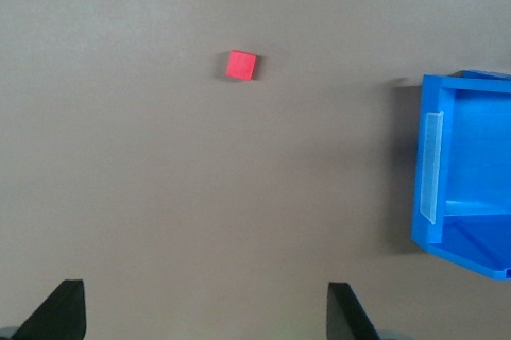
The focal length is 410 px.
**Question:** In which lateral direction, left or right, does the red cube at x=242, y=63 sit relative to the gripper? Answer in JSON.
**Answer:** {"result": "right"}

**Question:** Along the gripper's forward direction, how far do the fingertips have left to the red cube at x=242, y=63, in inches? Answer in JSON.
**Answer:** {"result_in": 16}

